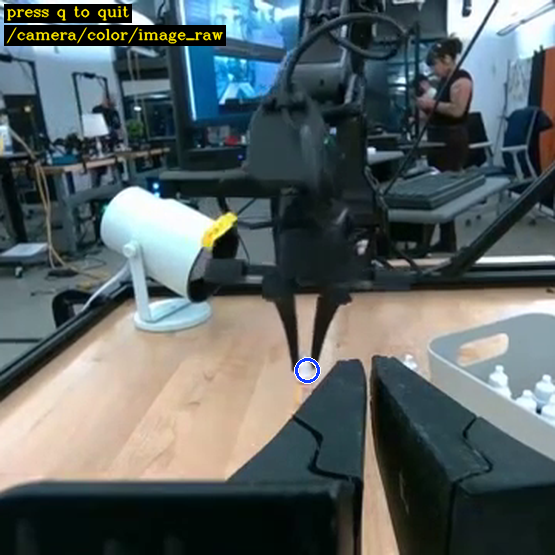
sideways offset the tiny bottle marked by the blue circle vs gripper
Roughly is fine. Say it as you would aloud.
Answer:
Left by two centimetres.
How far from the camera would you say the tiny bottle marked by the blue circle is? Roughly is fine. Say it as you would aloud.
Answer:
Forty-nine centimetres.
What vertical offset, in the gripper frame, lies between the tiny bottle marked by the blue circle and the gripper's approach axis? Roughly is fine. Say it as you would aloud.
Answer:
Down by nineteen centimetres.
